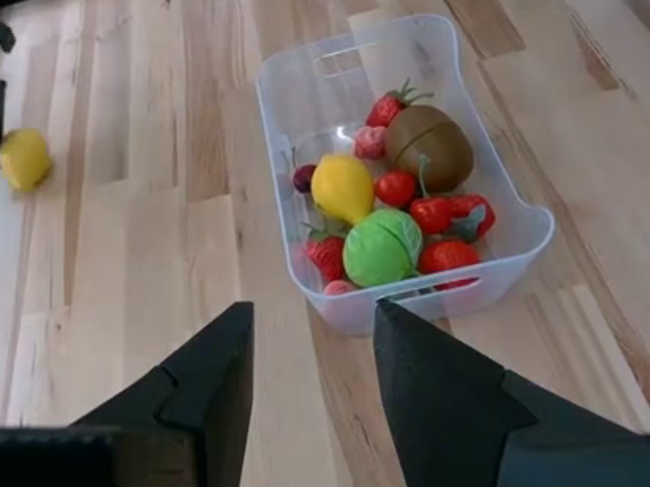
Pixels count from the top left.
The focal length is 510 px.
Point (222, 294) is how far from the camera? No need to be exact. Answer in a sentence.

The camera is 36 cm from point (222, 294).

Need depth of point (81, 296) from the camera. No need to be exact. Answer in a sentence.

Its depth is about 38 cm.

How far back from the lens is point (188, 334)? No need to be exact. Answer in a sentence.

I'd estimate 35 cm.

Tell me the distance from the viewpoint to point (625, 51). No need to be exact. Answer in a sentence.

That's 42 cm.

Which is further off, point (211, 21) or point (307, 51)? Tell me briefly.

point (211, 21)

